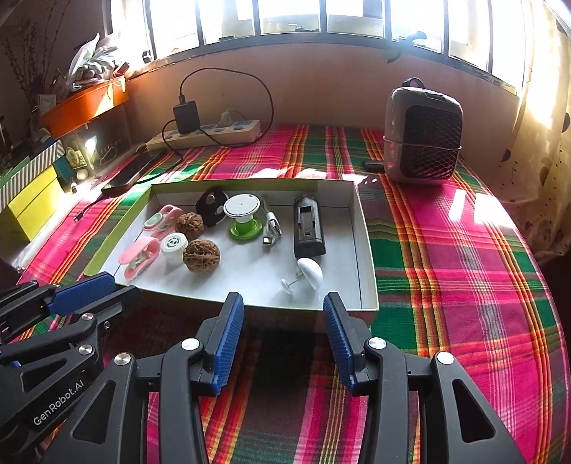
<question>what is the distance from camera to point (138, 216) minus the distance to point (411, 292)</question>
<answer>2.5 inches</answer>
<question>How far away from the viewer does point (432, 333) sit?</question>
<answer>5.5 inches</answer>
<question>How far is point (206, 121) from me, looking through this camera?</question>
<answer>20.1 inches</answer>
<question>What distance separates point (206, 121) from point (194, 332)?</question>
<answer>20.2 inches</answer>
<question>What's the camera's distance to point (475, 240)?</question>
<answer>8.1 inches</answer>
<question>Estimate how far from the lens point (391, 282) is.</question>
<answer>7.0 inches</answer>
